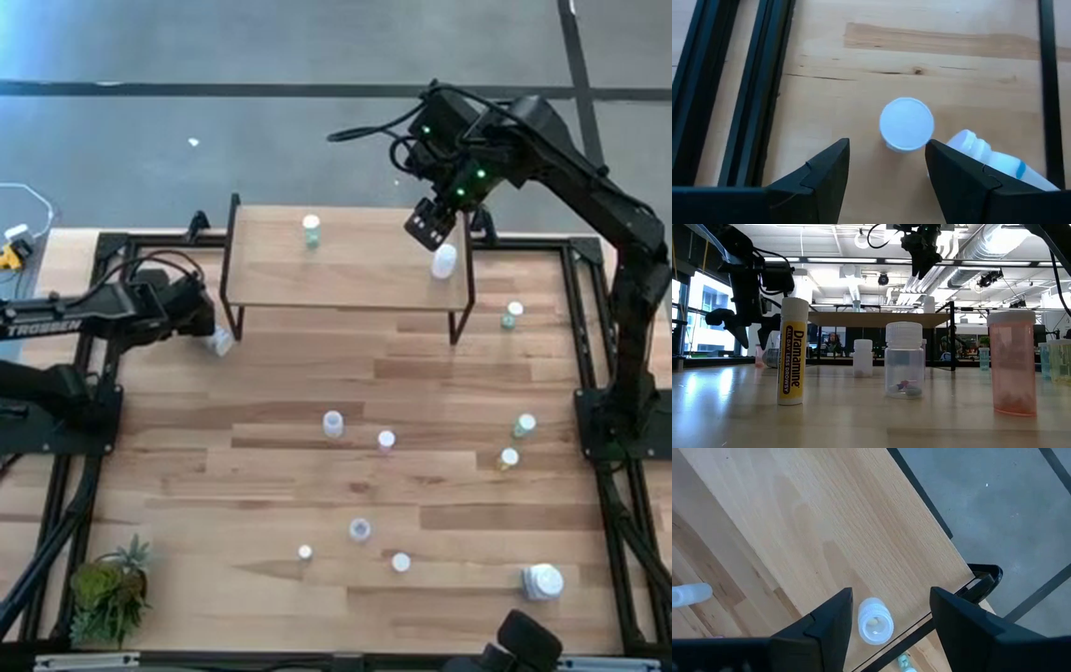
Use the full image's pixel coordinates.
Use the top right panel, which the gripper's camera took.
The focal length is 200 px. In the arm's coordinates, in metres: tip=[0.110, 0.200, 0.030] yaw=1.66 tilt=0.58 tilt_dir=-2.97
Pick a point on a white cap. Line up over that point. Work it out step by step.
White cap: at (907, 123)
Going straight down, the gripper lands at: (891, 148)
Gap right in the picture ~ 0.007 m
Gap up in the picture ~ 0.011 m
Picture right, in the arm's axes = (cos(yaw), sin(yaw)) = (cos(1.66), sin(1.66)) = (-0.089, 0.996)
Picture up, in the arm's axes = (-sin(yaw), cos(yaw)) = (-0.996, -0.089)
Move = gap right * picture right + gap up * picture up = 0.007 * (-0.089, 0.996) + 0.011 * (-0.996, -0.089) = (-0.012, 0.006) m
New position = tip + move = (0.110, 0.200) + (-0.012, 0.006) = (0.098, 0.206) m
Distance to move = sqrt((-0.012)**2 + 0.006**2) = 0.013 m
Already lined up (within 0.02 m)? 0.013 < 0.02, so yes
